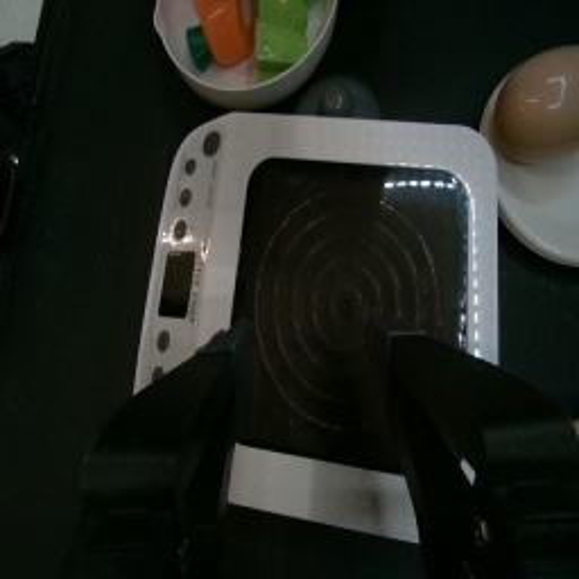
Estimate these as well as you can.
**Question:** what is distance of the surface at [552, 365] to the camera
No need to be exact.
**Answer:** 22 centimetres, roughly.

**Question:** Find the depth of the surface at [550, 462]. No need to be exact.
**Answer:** The camera is 6 centimetres from the surface at [550, 462].

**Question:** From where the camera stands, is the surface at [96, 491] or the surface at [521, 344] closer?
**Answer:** The closer one is the surface at [96, 491].

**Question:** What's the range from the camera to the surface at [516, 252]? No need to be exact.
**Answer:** I'd estimate 23 centimetres.

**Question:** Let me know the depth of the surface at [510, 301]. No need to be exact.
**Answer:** Maybe 23 centimetres.

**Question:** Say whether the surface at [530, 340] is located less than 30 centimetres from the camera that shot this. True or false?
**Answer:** true

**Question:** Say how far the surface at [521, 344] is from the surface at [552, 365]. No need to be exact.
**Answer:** Straight line: 2 centimetres.

